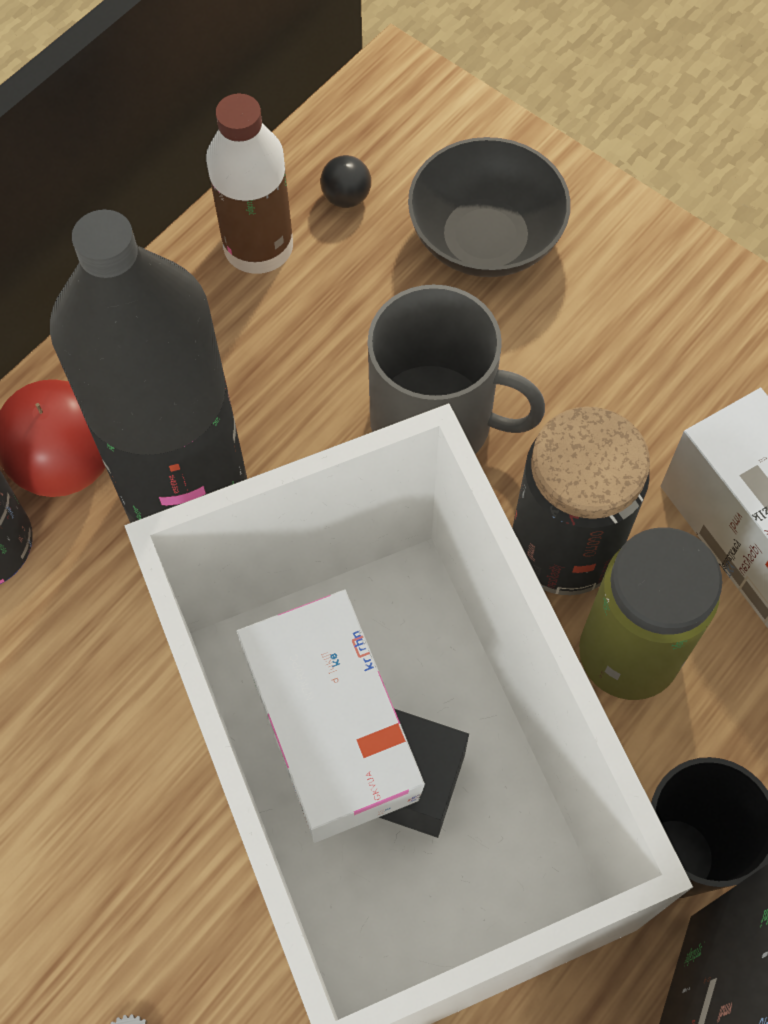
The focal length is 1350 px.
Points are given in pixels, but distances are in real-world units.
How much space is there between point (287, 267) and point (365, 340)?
8.9 cm

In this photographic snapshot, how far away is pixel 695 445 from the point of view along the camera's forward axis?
87.3 centimetres

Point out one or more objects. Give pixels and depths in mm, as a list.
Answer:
- bowl [489, 206]: 1050 mm
- ball [345, 181]: 1022 mm

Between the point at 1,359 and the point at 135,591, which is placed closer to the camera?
the point at 135,591

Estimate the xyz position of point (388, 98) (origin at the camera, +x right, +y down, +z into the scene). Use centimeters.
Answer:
(0.4, -33.8, 110.0)

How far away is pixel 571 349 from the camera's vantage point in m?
1.00

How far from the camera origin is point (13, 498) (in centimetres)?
89.2

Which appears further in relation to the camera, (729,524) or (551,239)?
(551,239)

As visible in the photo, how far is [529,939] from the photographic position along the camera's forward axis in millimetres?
665

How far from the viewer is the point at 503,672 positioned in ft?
2.85

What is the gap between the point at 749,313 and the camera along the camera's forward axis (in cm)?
101.4

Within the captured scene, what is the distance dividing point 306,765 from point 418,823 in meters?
0.12

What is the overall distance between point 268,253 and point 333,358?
0.310ft

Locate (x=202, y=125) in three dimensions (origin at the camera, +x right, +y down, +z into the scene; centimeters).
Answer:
(-14.6, -31.0, 108.0)

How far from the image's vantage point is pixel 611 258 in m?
1.03

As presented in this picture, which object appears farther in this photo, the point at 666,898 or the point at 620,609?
the point at 620,609

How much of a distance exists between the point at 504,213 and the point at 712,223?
36.26 inches

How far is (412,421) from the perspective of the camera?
78.5cm
